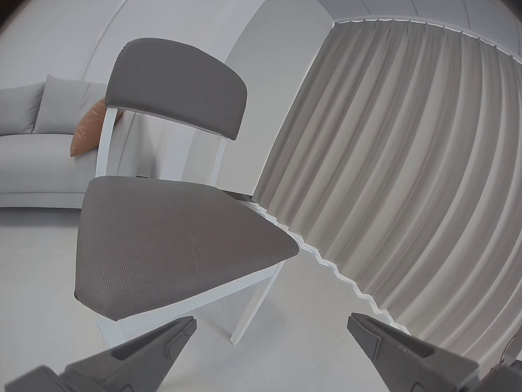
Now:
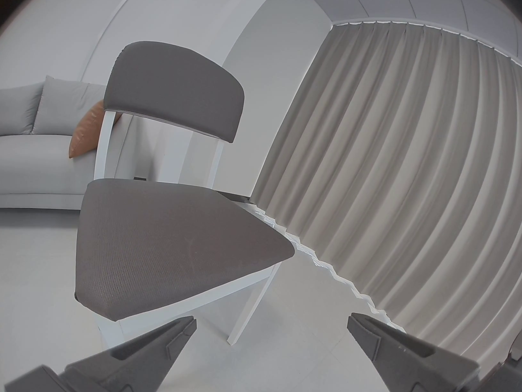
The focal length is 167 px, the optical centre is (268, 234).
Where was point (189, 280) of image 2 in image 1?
moved
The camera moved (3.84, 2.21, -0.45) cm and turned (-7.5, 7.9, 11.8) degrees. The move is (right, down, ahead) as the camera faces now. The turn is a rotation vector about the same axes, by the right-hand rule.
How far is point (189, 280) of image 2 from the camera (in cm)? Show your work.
Match in image 1: it moved, so can't triangulate
Estimated depth ≈ 18.0 cm
